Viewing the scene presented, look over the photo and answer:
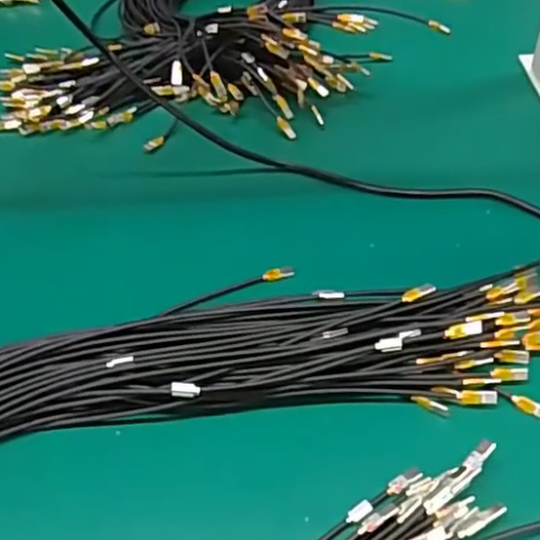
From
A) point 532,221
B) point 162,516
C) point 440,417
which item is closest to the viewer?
point 440,417

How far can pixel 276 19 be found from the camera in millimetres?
677

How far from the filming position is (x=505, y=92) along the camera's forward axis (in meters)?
0.698

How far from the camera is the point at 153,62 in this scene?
0.718 meters

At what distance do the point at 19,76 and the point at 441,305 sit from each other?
0.550 meters

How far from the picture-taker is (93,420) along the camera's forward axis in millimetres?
430

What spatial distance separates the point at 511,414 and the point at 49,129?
1.696 feet

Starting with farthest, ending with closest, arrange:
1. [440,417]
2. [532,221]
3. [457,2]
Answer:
[457,2]
[532,221]
[440,417]

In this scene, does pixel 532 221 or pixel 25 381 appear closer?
pixel 25 381

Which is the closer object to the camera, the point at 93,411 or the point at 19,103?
the point at 93,411

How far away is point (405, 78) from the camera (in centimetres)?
72.2

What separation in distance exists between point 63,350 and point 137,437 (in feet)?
0.275

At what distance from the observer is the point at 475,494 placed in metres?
0.362

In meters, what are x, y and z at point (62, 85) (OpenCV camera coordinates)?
(-0.222, -0.198, 0.747)

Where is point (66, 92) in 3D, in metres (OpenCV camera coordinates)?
(-0.213, -0.187, 0.731)

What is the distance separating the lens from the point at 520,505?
0.359 m

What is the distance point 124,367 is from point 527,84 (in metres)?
0.520

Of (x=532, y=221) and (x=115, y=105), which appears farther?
(x=115, y=105)

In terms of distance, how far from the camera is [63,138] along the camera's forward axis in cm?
69.0

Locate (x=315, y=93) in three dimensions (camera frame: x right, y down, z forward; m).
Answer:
(0.046, -0.177, 0.684)

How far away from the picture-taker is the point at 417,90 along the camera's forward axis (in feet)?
2.319

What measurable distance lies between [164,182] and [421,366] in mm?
322
